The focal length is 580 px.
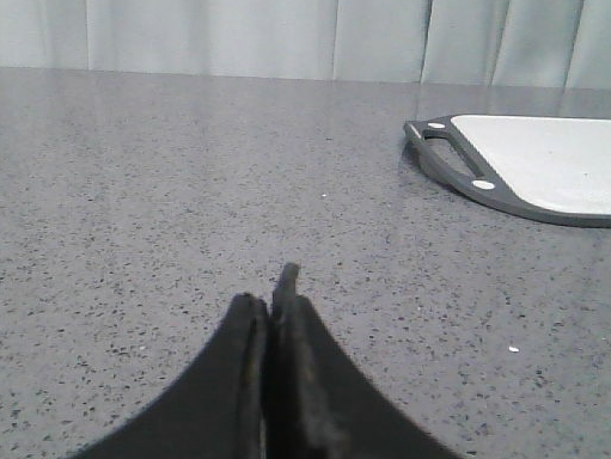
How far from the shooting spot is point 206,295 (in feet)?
0.937

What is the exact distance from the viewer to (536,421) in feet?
0.737

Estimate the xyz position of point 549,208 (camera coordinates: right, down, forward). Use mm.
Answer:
(157, -14, 388)

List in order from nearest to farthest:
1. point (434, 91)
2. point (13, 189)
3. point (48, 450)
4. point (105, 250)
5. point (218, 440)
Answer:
point (218, 440), point (48, 450), point (105, 250), point (13, 189), point (434, 91)

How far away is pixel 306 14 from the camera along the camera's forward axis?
722 mm

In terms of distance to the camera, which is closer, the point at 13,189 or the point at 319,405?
the point at 319,405

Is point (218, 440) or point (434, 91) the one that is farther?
point (434, 91)

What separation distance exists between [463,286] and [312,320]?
0.214 meters

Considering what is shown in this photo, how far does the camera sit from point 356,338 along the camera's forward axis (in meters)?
0.262

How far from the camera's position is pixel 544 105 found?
26.79 inches

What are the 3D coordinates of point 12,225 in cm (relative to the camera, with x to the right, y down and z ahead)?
(-17.3, -0.2, 34.1)

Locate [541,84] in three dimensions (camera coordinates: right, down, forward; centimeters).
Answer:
(30.7, -19.0, 77.9)

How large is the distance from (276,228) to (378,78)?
0.463 metres

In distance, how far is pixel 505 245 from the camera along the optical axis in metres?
0.352

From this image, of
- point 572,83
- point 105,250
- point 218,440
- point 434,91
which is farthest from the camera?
point 572,83

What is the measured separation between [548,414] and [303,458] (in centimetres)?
17.9

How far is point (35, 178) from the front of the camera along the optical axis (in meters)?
0.406

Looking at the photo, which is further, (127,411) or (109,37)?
(109,37)

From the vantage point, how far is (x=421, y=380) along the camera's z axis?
240mm

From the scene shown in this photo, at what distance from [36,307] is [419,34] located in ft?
1.992

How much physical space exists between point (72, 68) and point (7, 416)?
2.070ft

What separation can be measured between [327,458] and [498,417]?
0.175 m

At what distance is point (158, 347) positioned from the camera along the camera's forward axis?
248mm
